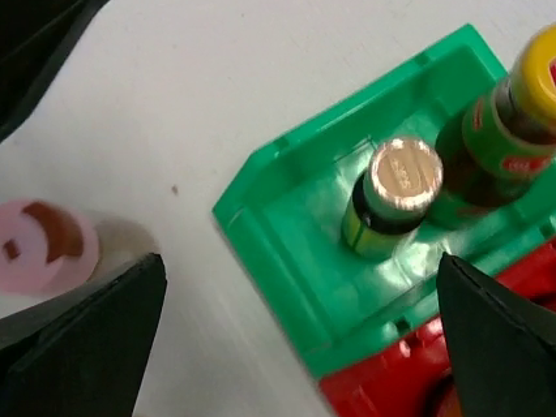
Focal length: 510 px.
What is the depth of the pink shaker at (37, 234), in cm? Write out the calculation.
Physical span ≈ 4.4 cm
Endpoints: (30, 295), (41, 202)
Span in pixels = √((41 − 30)² + (295 − 202)²) = 94 px
Distance = focal length × physical span ÷ span in pixels = 510 × 4.4 ÷ 94 = 23.9 cm
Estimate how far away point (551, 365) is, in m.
0.076
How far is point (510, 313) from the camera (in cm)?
9.7
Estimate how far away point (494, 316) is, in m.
0.100
